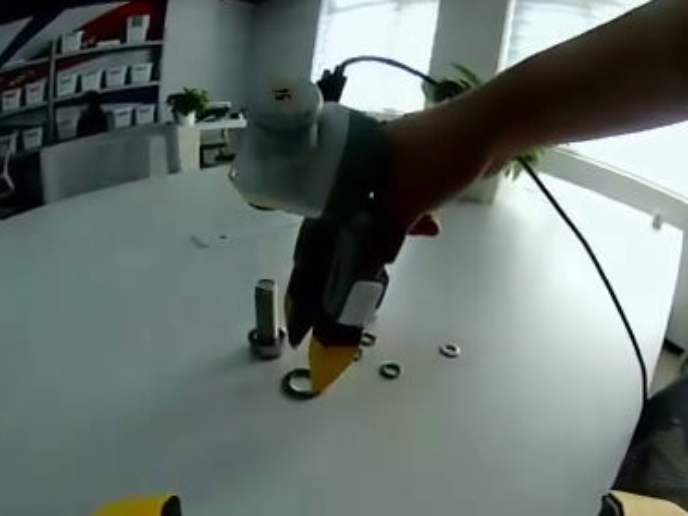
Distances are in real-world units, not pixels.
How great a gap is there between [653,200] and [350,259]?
2.549m

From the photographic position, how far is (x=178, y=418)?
26.1cm

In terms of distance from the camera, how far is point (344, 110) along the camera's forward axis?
0.207 meters

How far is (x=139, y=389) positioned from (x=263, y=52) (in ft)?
17.798

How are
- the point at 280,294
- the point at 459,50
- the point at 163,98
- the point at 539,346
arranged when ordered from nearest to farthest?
the point at 539,346
the point at 280,294
the point at 459,50
the point at 163,98

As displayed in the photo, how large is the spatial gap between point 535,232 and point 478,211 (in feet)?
0.483

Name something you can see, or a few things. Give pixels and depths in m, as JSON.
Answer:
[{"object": "bolt", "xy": [267, 317], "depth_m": 0.330}, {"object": "large washer", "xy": [298, 385], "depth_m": 0.307}]

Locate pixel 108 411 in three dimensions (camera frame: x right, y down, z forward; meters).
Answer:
(-0.194, 0.112, 0.257)

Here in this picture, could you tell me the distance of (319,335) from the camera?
0.839ft

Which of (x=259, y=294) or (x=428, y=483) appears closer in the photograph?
(x=428, y=483)

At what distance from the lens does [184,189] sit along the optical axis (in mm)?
908

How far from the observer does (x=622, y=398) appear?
1.003 feet

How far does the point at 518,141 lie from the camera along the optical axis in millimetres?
220

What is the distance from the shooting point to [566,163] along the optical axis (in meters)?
2.315

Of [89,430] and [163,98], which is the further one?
[163,98]

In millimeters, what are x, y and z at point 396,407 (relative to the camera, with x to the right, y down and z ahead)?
(41, 117, 290)

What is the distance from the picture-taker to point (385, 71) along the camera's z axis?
11.582 feet

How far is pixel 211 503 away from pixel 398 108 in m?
3.710
